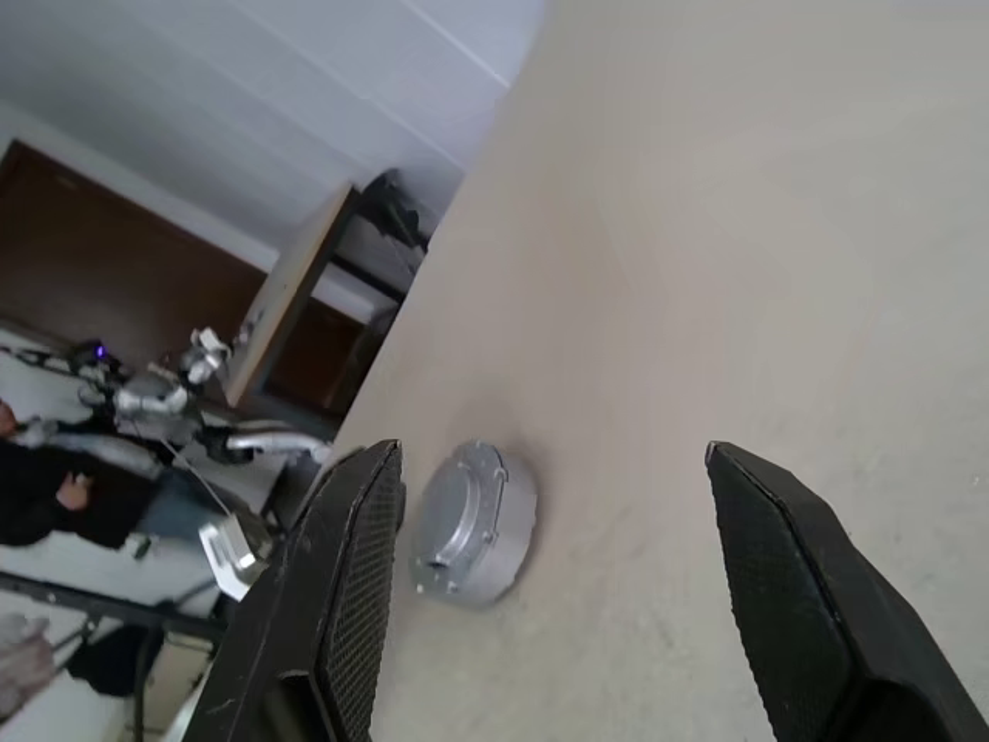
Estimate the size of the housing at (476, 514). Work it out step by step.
True size: about 8.2 cm
Edge pixels: (451, 601), (497, 448)
Apparent size = sqrt((497 - 451)^2 + (601 - 448)^2) = 160 px
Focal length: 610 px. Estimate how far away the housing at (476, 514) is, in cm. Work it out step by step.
Depth = focal length * true size / apparent size = 610 * 8.2 / 160 = 31.3 cm
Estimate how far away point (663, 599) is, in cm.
23.2
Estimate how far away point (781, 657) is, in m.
0.079
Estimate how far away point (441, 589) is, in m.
0.316
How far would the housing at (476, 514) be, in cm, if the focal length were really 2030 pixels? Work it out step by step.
Depth = focal length * true size / apparent size = 2030 * 8.2 / 160 = 104.0 cm
